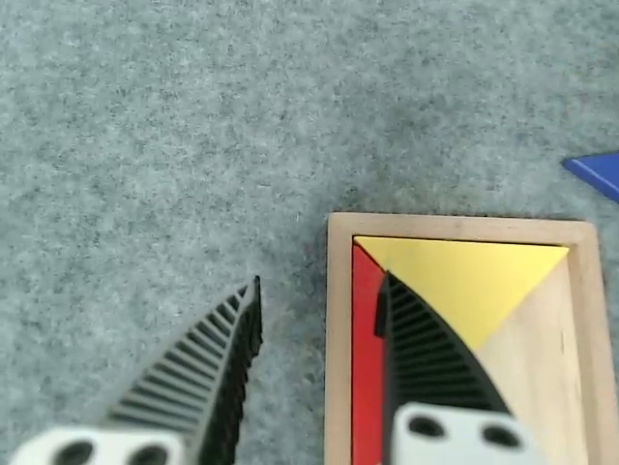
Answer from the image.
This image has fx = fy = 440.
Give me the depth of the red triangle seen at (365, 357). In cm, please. about 16.7 cm
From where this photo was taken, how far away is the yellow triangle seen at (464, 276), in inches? about 6.9 in
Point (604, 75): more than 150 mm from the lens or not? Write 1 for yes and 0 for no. 1
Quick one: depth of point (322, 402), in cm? about 16.8 cm
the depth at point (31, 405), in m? about 0.166 m
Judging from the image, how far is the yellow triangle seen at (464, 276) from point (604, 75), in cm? about 11.7 cm
